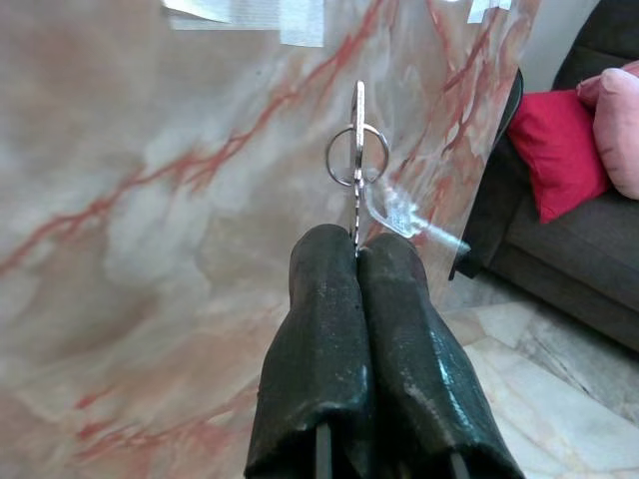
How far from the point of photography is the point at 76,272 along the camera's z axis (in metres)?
0.175

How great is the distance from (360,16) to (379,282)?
0.220m

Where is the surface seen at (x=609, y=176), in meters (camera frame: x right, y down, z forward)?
(0.750, -0.165, 1.057)

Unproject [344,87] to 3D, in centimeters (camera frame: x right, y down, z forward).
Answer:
(1.4, -9.8, 26.2)

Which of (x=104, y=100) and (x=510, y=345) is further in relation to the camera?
(x=510, y=345)

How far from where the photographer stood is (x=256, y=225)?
255 mm

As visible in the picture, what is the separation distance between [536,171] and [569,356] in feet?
1.862

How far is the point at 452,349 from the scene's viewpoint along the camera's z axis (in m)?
0.062

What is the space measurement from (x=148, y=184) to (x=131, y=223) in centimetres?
2.0

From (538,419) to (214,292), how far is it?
3.494ft

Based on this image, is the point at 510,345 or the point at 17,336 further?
the point at 510,345

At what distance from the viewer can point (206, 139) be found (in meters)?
0.198

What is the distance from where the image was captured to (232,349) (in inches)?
11.68

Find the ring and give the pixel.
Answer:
[355, 156]

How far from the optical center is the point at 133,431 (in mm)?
253

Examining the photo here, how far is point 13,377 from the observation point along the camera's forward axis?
0.572 ft

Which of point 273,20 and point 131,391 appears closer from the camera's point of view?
point 273,20

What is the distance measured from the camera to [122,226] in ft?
0.599
